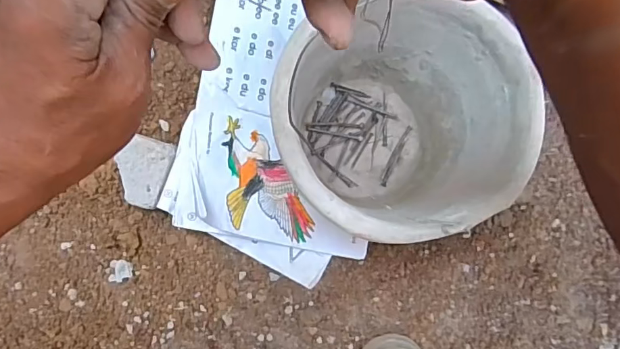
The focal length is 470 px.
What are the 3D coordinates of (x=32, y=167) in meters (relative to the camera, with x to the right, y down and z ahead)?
(-0.116, -0.003, 0.191)

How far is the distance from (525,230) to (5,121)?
593 millimetres

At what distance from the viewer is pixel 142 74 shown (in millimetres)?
202

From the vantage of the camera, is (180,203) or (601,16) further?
(180,203)

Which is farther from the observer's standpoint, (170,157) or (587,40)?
(170,157)

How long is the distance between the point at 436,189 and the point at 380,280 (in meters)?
0.137

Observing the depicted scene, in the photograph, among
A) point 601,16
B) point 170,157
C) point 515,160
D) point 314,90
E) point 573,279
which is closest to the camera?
point 601,16

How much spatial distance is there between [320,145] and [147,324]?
0.290 meters

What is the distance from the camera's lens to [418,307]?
0.585 meters

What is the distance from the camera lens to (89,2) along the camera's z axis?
0.177 meters

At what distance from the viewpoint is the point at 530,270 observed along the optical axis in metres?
0.612

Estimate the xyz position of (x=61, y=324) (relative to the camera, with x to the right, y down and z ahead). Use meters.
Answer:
(-0.273, 0.166, 0.496)

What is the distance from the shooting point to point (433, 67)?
55.4 centimetres

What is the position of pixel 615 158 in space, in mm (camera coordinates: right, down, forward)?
(156, -8, 250)

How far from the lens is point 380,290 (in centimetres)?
58.3

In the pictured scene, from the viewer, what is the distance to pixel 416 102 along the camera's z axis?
0.595 m

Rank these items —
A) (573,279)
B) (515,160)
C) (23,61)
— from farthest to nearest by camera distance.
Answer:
(573,279), (515,160), (23,61)

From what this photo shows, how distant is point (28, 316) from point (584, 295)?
676 millimetres

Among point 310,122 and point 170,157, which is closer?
point 170,157

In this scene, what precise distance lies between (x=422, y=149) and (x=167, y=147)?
1.018ft

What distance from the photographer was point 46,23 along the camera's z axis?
0.560 ft

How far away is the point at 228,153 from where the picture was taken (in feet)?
1.720

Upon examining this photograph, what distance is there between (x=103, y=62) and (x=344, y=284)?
44.6 cm
